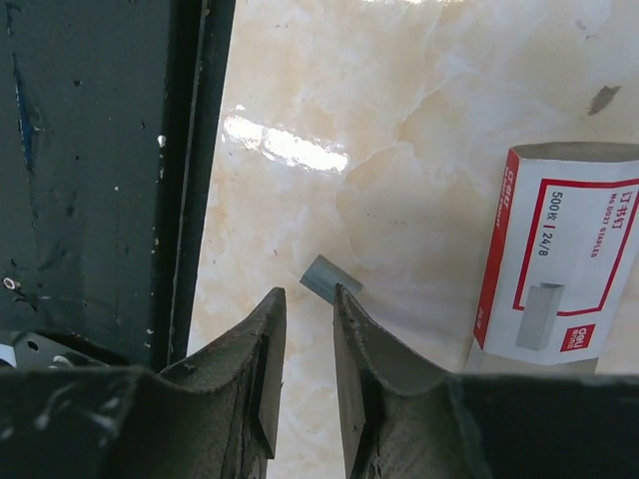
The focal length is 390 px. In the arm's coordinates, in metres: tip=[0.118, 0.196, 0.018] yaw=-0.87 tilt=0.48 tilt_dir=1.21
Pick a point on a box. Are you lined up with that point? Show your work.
Box: pixel (564, 244)
Where the gripper would land: (316, 281)
Offset right in the image ≈ 0.077 m
Offset up in the image ≈ 0.037 m
Image right, in the arm's axes = (cos(yaw), sin(yaw)) = (cos(-0.87), sin(-0.87)) = (0.645, -0.764)
Image up, in the arm's axes = (-sin(yaw), cos(yaw)) = (0.764, 0.645)
Move = offset right · image right + offset up · image up = 0.077 · (0.645, -0.764) + 0.037 · (0.764, 0.645) = (0.078, -0.035) m
Goal = tip + move = (0.118, 0.196) + (0.078, -0.035) = (0.196, 0.161) m
Length of the move = √(0.078² + (-0.035)²) = 0.085 m
Lined up (within 0.02 m)? 0.085 ≥ 0.02, so no
